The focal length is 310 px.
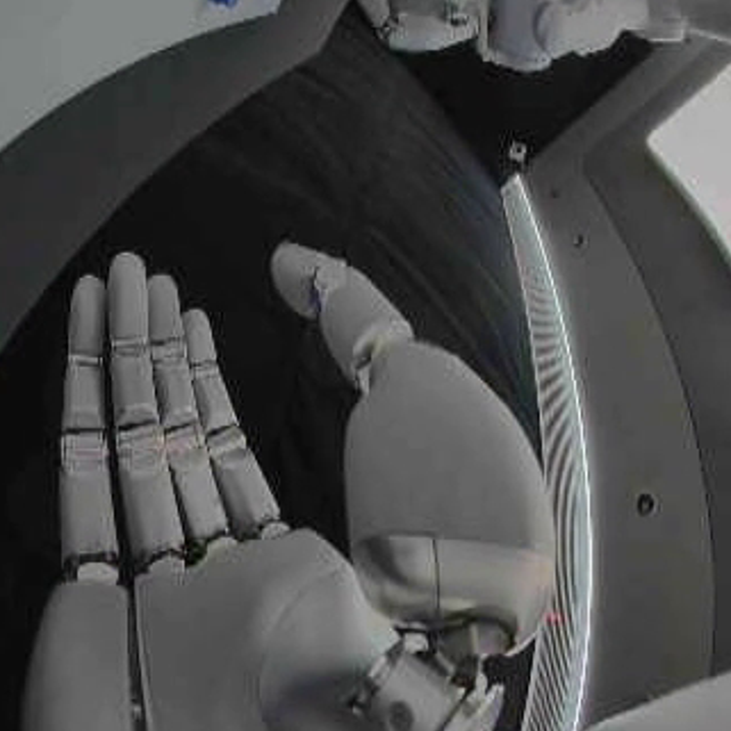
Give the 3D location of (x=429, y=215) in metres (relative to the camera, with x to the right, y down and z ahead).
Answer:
(0.314, -0.552, 1.374)

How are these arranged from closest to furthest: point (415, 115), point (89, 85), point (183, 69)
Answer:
1. point (89, 85)
2. point (183, 69)
3. point (415, 115)

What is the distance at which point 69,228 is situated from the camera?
153mm

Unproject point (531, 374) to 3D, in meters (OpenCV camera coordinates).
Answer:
(0.978, 0.045, 1.700)

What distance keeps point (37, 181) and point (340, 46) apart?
84.44 inches

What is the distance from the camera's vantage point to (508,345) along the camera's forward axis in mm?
1547

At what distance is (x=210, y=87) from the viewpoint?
0.26m

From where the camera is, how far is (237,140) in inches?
28.66

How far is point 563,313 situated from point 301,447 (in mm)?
2035

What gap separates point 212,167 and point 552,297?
2204mm

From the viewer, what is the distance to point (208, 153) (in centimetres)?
64.2

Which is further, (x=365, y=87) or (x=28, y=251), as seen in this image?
(x=365, y=87)

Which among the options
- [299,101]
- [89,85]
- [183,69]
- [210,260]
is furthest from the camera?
[299,101]

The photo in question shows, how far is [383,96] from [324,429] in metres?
1.76

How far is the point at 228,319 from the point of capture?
1.829 ft

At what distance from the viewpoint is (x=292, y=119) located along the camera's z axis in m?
0.94

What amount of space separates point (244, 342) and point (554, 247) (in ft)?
8.23

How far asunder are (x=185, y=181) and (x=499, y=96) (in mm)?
3040

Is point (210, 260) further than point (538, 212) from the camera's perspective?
No

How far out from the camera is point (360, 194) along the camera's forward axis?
3.395ft

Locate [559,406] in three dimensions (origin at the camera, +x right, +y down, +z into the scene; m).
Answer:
(1.088, 0.181, 1.570)

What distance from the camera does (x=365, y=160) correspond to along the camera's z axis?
115.6 centimetres
